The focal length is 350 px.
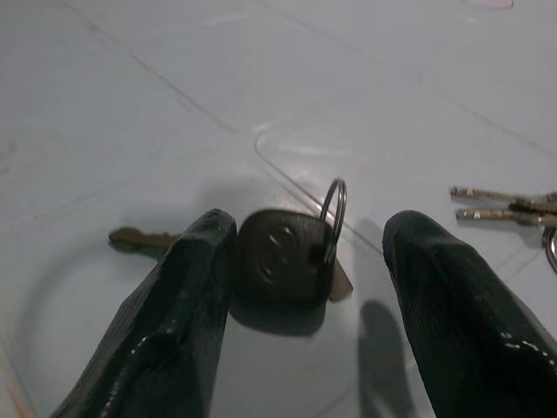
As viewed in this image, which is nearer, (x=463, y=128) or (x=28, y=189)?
(x=28, y=189)

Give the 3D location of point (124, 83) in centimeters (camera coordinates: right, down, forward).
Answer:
(-8.0, -6.4, 18.5)

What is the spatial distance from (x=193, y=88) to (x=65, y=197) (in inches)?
3.38

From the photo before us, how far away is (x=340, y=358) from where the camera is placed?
4.06 inches

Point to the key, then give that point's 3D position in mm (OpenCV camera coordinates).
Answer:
[278, 256], at (0, 15, 106)

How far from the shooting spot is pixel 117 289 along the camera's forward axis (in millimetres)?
113

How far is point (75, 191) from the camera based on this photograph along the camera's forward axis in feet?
0.450

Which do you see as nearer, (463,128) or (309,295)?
(309,295)

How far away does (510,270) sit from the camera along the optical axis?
12.8 centimetres

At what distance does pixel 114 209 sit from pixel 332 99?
0.397ft

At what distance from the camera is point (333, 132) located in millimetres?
171

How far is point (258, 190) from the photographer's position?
144 mm

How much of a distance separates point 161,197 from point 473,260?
0.358ft

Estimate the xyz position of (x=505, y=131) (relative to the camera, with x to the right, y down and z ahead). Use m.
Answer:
(0.118, -0.038, 0.182)

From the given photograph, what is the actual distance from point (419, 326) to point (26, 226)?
131mm

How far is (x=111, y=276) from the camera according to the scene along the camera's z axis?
11.5 cm

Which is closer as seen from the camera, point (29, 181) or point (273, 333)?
point (273, 333)

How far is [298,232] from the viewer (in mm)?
111
